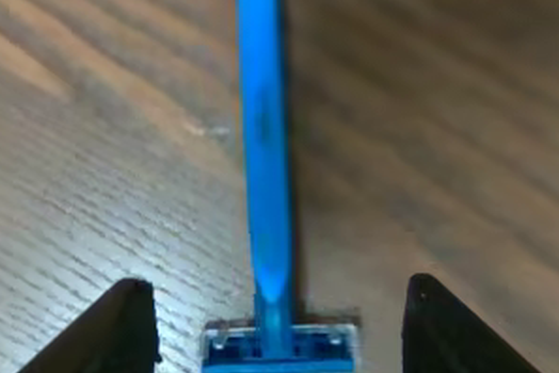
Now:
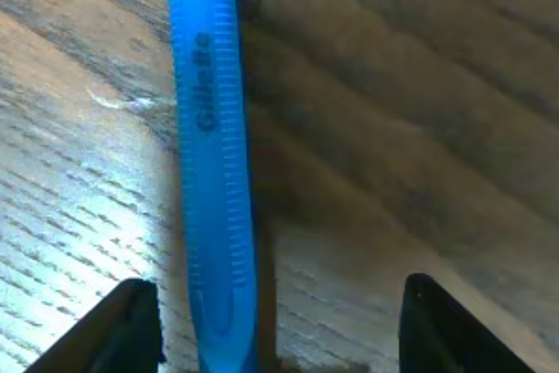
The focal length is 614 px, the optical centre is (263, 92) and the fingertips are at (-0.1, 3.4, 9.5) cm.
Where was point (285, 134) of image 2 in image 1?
[308, 153]
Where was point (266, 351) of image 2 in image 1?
[296, 296]
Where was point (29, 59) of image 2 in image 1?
[148, 103]
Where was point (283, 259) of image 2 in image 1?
[307, 234]
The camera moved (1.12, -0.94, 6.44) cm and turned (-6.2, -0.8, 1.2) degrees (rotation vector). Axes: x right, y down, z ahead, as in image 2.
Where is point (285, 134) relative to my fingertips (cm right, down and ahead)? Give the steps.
Same point in image 1: (308, 153)
Lens distortion: small
Without the rotation = (308, 153) rotated by (6.2, 0.8, -1.2) degrees = (317, 85)
Disparity in y = 85 - 134 = -49 px
Pixels from centre = 85 - 92 = -7 px
Depth = (focal length * move down - pixels from centre * move ahead) / disparity = (614 * (-0.94) - (-7) * 6.44) / (-49) = (-577.16 - (-45.08)) / (-49) = -532.08 / (-49) = 10.9 cm
Right of the camera = (x - centre x) * depth / focal length = (285 - 263) * 10.9 / 614 = 0.4 cm
Down from the camera = (y - centre y) * depth / focal length = (134 - 92) * 10.9 / 614 = 0.7 cm
Offset = (right, down, depth) - fingertips = (0.4, 0.7, 10.9) - (-0.1, 3.4, 9.5) = (0.5, -2.7, 1.4) cm
Between the fingers? no
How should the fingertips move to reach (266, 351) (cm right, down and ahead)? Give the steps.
Same point in image 1: (296, 296)
Lens distortion: small
Without the rotation = (296, 296) rotated by (6.2, 0.8, -1.2) degrees = (307, 224)
Disparity in y = 224 - 351 = -127 px
Pixels from centre = 224 - 92 = 132 px
Depth = (focal length * move down - pixels from centre * move ahead) / disparity = (614 * (-0.94) - 132 * 6.44) / (-127) = (-577.16 - 850.08) / (-127) = -1427.24 / (-127) = 11.2 cm
Right of the camera = (x - centre x) * depth / focal length = (266 - 263) * 11.2 / 614 = 0.1 cm
Down from the camera = (y - centre y) * depth / focal length = (351 - 92) * 11.2 / 614 = 4.7 cm
Offset = (right, down, depth) - fingertips = (0.1, 4.7, 11.2) - (-0.1, 3.4, 9.5) = (0.2, 1.3, 1.7) cm
Between the fingers? no
